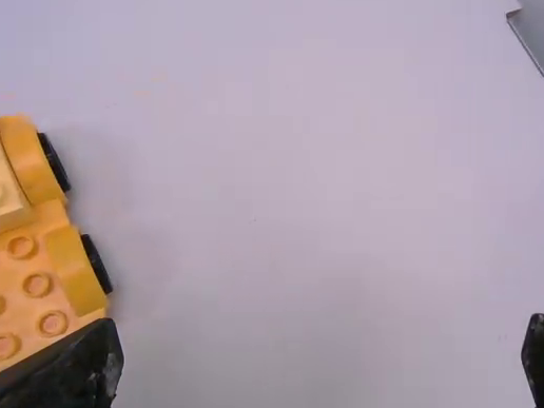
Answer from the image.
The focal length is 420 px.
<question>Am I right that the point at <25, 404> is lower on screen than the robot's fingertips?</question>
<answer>yes</answer>
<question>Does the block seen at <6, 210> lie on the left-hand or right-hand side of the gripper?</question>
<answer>left</answer>
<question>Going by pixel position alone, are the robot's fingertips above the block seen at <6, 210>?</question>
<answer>no</answer>
